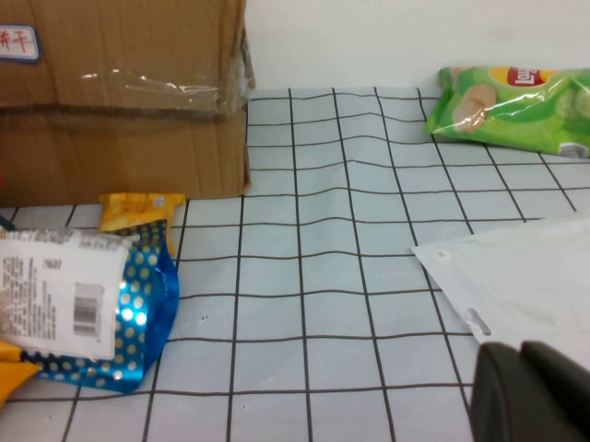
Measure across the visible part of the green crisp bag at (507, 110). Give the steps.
Physical size ≈ 7.8 cm
Edge pixels: (507, 147), (509, 66)
Size in pixels = √((509 - 507)² + (147 - 66)²) = 81 px
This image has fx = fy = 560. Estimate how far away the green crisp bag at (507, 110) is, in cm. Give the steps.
Distance from the camera = focal length · physical size / size in pixels = 560 · 7.8 / 81 = 53.9 cm
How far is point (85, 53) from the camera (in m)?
0.377
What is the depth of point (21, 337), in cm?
34.9
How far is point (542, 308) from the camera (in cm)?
42.2
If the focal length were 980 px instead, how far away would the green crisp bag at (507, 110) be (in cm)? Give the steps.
Distance from the camera = focal length · physical size / size in pixels = 980 · 7.8 / 81 = 94.4 cm
